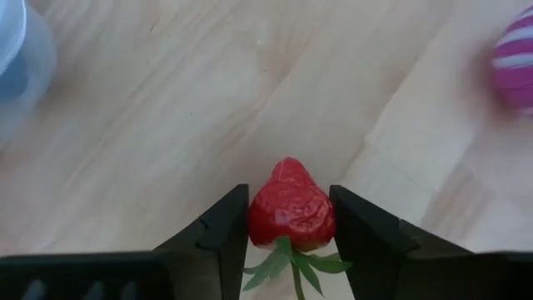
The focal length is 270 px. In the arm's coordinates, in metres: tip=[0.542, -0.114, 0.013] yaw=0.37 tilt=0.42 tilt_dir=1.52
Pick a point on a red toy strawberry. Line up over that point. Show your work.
Red toy strawberry: pixel (291, 208)
Where the gripper would land: (293, 199)
Offset right in the image ≈ -0.007 m
Offset up in the image ≈ 0.001 m
Image right, in the arm's axes = (cos(yaw), sin(yaw)) = (cos(0.37), sin(0.37)) = (0.932, 0.362)
Image up, in the arm's axes = (-sin(yaw), cos(yaw)) = (-0.362, 0.932)
Move = offset right × image right + offset up × image up = -0.007 × (0.932, 0.362) + 0.001 × (-0.362, 0.932) = (-0.007, -0.002) m
Goal = tip + move = (0.542, -0.114) + (-0.007, -0.002) = (0.535, -0.116) m
Length of the move = √((-0.007)² + (-0.002)²) = 0.007 m
Lined up to begin with (within 0.02 m)? 0.007 < 0.02, so yes
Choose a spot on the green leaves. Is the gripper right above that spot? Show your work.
Green leaves: pixel (292, 261)
Where the gripper would land: (293, 199)
Offset right in the image ≈ -0.007 m
Offset up in the image ≈ -0.017 m
Image right, in the arm's axes = (cos(yaw), sin(yaw)) = (cos(0.37), sin(0.37)) = (0.932, 0.362)
Image up, in the arm's axes = (-sin(yaw), cos(yaw)) = (-0.362, 0.932)
Move = offset right × image right + offset up × image up = -0.007 × (0.932, 0.362) + (-0.017) × (-0.362, 0.932) = (0.000, -0.018) m
Goal = tip + move = (0.542, -0.114) + (0.000, -0.018) = (0.542, -0.132) m
Length of the move = √(0.000² + (-0.018)²) = 0.018 m
Lined up (within 0.02 m)? 0.018 < 0.02, so yes
